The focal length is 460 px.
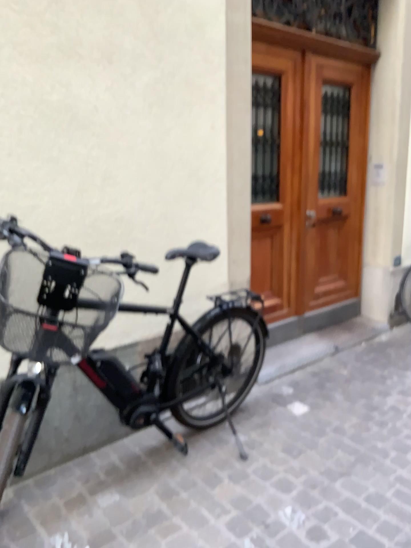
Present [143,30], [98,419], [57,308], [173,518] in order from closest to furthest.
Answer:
[57,308] < [173,518] < [143,30] < [98,419]

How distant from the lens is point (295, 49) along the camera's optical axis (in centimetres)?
321

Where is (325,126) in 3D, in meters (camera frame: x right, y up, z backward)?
(0.92, 1.13, -3.59)

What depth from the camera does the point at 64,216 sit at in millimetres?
2064

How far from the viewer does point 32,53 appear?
1868mm

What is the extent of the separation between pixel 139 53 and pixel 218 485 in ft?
6.57

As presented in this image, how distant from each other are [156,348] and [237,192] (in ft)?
3.50

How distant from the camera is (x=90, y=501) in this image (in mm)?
1957

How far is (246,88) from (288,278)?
1507mm

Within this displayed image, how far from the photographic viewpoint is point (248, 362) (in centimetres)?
277

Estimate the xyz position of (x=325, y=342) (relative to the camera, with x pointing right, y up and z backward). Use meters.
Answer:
(0.92, -0.54, -3.60)

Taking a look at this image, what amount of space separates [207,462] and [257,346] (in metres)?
0.66

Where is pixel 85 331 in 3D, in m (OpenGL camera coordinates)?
(-0.37, -0.18, -1.42)

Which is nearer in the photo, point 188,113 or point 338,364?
point 188,113

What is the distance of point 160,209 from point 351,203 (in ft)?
7.05

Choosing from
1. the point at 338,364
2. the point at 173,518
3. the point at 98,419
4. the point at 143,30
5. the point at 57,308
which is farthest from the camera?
the point at 338,364

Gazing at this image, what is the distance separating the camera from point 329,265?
392cm

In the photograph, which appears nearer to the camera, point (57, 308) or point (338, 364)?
point (57, 308)

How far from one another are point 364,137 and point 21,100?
9.43 ft

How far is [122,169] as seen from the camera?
2.21 meters

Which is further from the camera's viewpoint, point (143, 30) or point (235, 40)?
point (235, 40)

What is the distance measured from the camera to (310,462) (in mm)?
2195

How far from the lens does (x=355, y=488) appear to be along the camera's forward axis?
2025 millimetres
